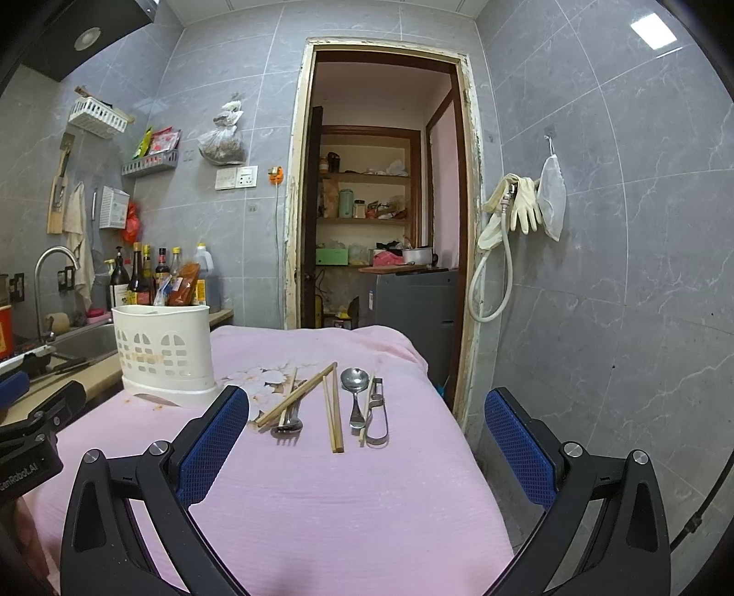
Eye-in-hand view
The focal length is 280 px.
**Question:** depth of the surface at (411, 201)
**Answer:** 220.8 centimetres from the camera.

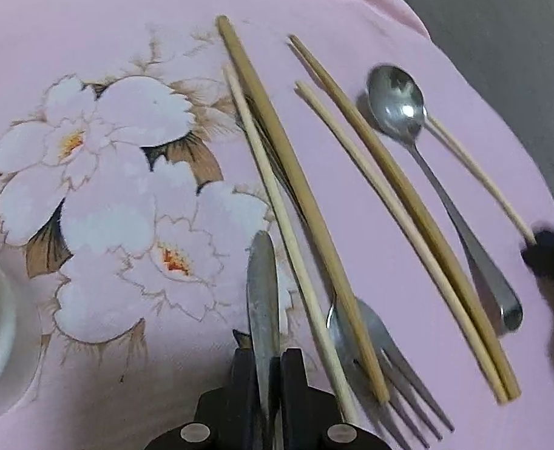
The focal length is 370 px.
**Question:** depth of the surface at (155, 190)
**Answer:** 14.3 centimetres from the camera.

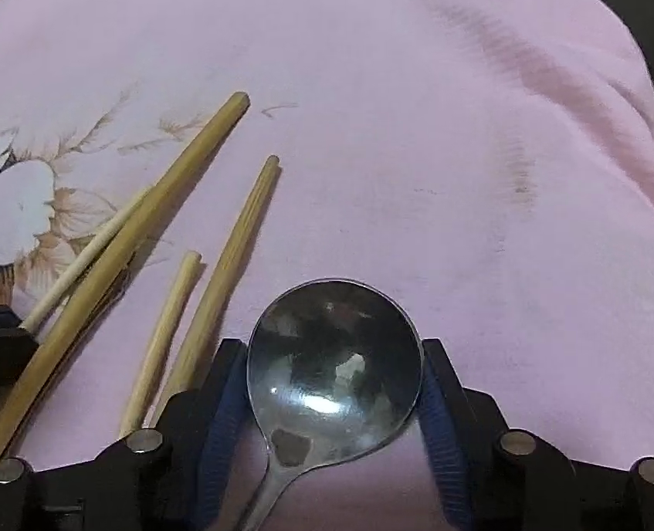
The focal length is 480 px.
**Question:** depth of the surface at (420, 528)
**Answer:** 9.9 centimetres from the camera.

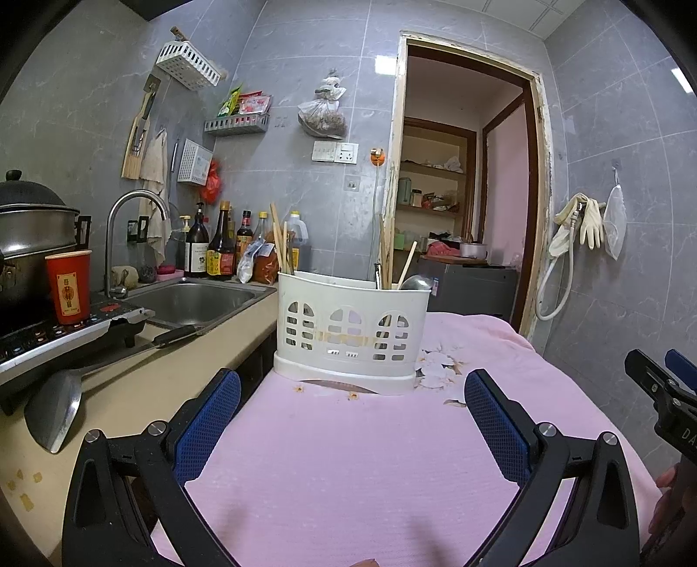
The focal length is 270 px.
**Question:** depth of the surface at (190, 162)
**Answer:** 73.9 centimetres from the camera.

